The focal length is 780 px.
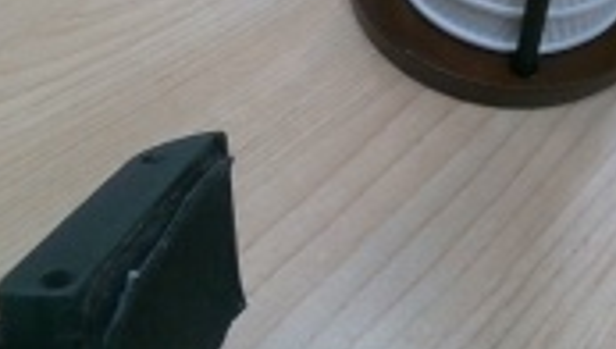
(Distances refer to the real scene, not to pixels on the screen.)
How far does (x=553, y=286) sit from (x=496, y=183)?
1.35 inches

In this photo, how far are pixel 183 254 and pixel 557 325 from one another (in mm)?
136

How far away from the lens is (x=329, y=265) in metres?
0.207

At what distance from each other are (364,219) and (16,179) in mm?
97

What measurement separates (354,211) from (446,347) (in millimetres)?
45

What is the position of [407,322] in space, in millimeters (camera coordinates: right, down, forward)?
(26, 38, 197)

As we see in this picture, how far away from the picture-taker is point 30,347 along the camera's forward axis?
70mm

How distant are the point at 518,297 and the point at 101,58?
0.145 meters

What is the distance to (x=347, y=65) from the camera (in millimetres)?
242

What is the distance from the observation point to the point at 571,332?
0.629 ft

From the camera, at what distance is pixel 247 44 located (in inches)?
9.80

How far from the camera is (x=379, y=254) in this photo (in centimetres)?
20.8

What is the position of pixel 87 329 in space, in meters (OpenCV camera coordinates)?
(-0.018, 0.013, 0.068)

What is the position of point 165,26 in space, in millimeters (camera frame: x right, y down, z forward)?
(-44, -47, 255)

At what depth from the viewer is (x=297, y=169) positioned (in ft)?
0.733

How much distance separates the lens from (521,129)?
0.225 m

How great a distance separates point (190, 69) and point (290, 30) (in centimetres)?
3.4

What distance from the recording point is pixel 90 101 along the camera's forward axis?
0.241 meters

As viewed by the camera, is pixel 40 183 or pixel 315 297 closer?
pixel 315 297
